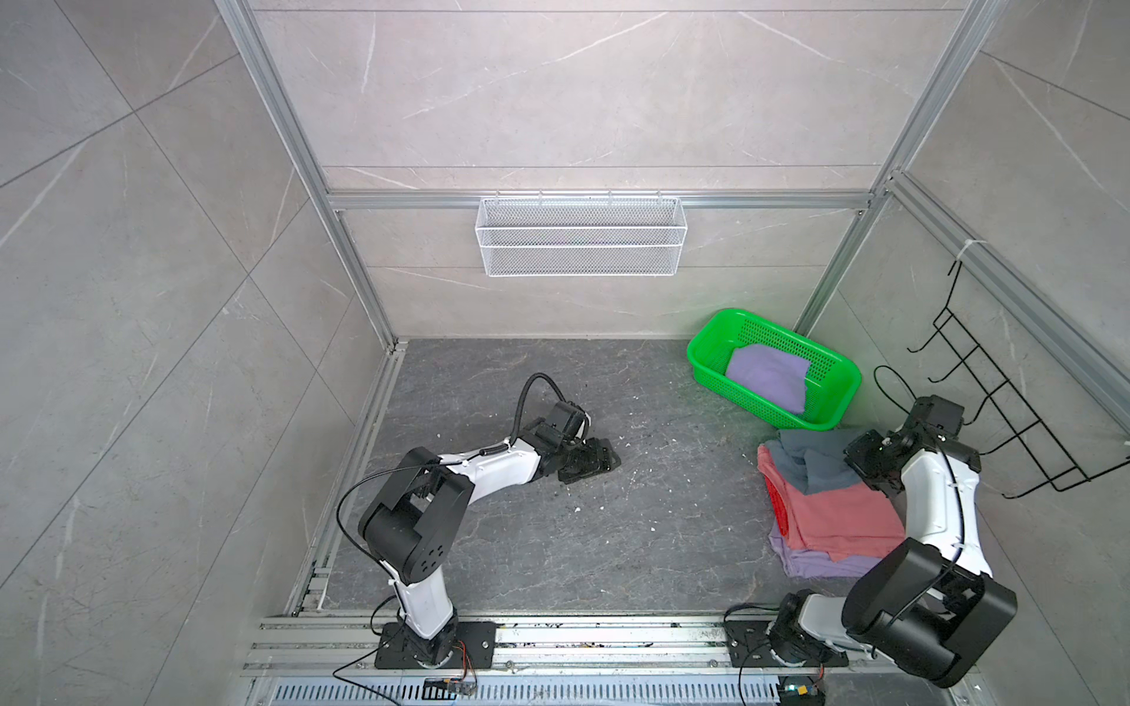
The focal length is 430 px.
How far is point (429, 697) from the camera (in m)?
0.73
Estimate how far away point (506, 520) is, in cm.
89.5
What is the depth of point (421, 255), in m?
1.05
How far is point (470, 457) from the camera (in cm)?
54.6
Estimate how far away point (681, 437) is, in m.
1.03
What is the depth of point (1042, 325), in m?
0.60
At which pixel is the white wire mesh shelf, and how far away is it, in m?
(511, 232), 0.920 m
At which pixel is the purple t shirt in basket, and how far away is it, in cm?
(777, 379), 110.7 cm
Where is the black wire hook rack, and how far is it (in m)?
(1059, 473), 0.592 m
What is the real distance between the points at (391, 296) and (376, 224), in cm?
21.8
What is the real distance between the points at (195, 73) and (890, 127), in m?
1.20
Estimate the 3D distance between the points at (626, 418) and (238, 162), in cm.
89.7
